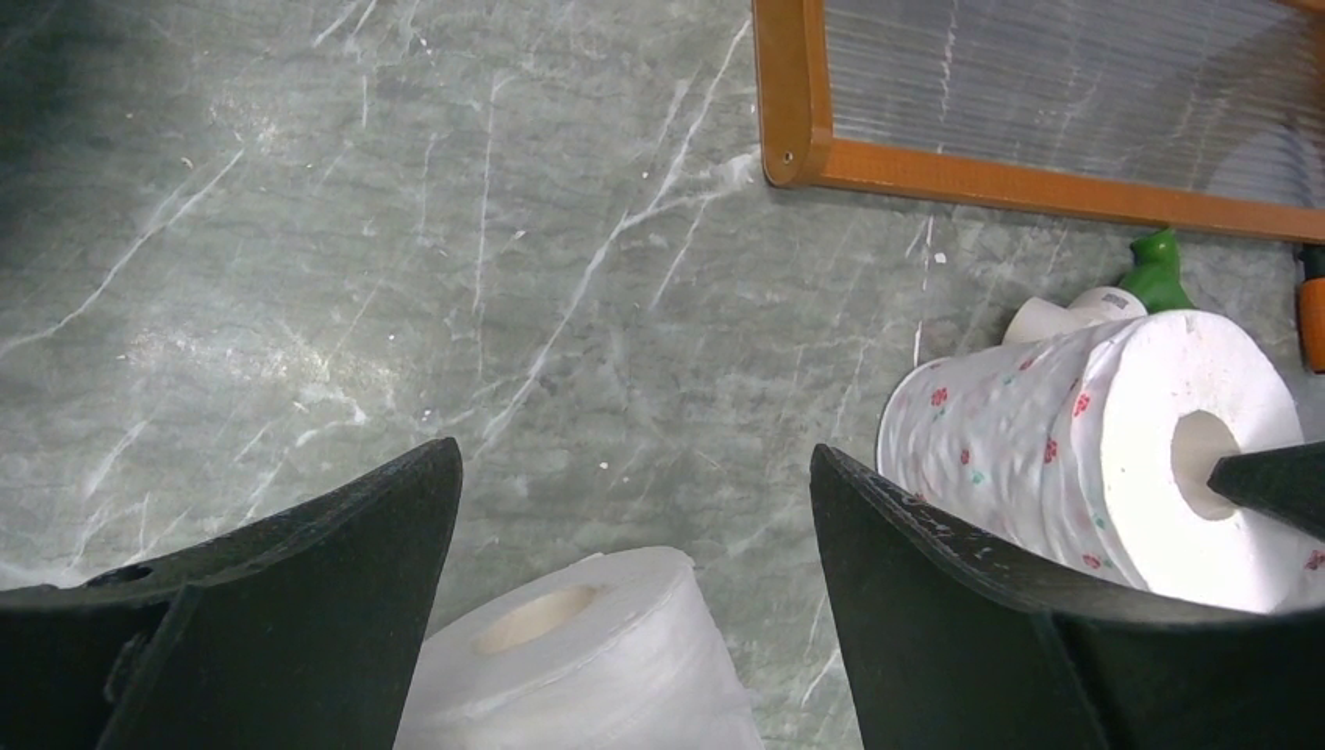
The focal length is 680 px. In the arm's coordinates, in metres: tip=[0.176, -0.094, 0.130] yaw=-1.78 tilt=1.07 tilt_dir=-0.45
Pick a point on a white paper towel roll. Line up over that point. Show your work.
White paper towel roll: at (586, 663)
Where the gripper would land: (518, 460)
Gap right in the picture ≈ -0.001 m
Gap up in the picture ≈ -0.050 m
Picture right, in the arm's axes = (cos(yaw), sin(yaw)) = (cos(-1.78), sin(-1.78)) = (-0.208, -0.978)
Picture up, in the arm's axes = (-sin(yaw), cos(yaw)) = (0.978, -0.208)
Move = gap right × picture right + gap up × picture up = -0.001 × (-0.208, -0.978) + (-0.050) × (0.978, -0.208) = (-0.049, 0.011) m
Target = tip + move = (0.176, -0.094) + (-0.049, 0.011) = (0.127, -0.083) m
Distance to move = √((-0.049)² + 0.011²) = 0.050 m
Lined up already (within 0.02 m)? 0.050 ≥ 0.02, so no
